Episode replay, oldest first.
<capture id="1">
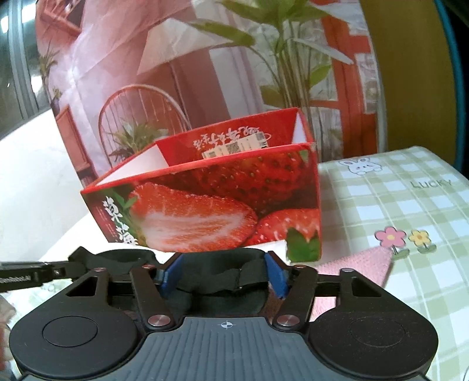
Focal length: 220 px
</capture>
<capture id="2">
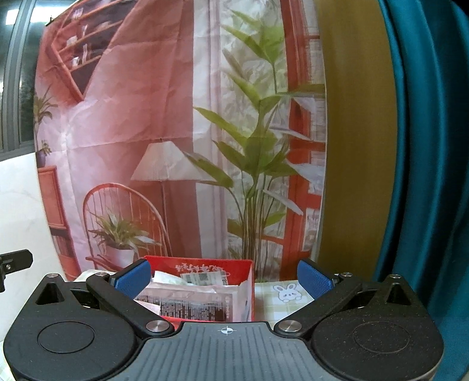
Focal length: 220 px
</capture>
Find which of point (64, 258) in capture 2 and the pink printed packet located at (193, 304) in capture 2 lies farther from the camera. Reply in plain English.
Of point (64, 258) in capture 2 and the pink printed packet located at (193, 304) in capture 2, the one with the larger depth is point (64, 258) in capture 2.
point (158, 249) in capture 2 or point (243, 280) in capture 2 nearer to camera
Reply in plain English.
Comparing point (158, 249) in capture 2 and point (243, 280) in capture 2, the smaller distance from the camera belongs to point (243, 280) in capture 2.
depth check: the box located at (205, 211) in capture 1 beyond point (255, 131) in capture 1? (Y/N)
N
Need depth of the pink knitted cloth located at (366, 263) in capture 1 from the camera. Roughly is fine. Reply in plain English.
The camera's distance to the pink knitted cloth located at (366, 263) in capture 1 comes out to 18 cm.
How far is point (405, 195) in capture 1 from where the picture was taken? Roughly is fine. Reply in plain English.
The z-distance from the camera to point (405, 195) in capture 1 is 25 cm.
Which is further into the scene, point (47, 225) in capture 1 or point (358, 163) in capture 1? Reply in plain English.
Measured from the camera, the farther of point (47, 225) in capture 1 and point (358, 163) in capture 1 is point (47, 225) in capture 1.
